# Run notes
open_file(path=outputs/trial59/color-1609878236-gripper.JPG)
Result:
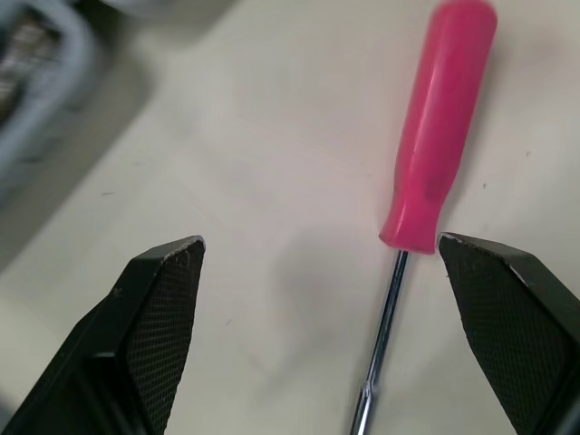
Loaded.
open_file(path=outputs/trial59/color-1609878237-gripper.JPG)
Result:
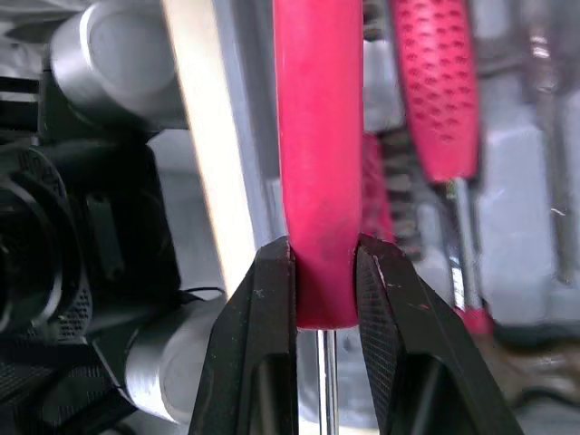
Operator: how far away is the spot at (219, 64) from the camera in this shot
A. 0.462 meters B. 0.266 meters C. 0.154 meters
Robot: C
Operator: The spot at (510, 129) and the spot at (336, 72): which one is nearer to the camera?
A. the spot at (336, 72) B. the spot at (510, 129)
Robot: A
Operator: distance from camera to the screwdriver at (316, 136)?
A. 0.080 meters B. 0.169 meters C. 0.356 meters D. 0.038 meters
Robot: A
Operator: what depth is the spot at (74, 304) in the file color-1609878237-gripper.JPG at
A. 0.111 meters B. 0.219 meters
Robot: B
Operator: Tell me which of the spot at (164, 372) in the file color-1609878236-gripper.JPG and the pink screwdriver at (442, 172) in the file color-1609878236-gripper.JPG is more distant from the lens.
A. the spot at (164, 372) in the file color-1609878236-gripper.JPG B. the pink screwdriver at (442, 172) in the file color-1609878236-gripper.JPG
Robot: B
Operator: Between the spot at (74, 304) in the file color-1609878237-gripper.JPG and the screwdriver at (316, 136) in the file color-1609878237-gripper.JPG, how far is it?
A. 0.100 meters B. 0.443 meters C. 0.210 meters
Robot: C
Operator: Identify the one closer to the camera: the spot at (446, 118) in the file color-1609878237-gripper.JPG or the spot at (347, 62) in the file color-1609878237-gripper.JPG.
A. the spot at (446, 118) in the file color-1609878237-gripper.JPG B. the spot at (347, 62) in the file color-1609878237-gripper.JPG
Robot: B
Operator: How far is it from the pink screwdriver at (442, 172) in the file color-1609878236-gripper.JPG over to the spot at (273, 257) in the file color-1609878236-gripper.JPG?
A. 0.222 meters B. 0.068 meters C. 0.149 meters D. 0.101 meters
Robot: B
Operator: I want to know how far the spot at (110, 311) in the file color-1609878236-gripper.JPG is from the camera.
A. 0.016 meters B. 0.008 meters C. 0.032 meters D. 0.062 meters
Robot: D
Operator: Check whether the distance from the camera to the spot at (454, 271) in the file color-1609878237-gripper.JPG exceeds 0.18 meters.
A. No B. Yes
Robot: A
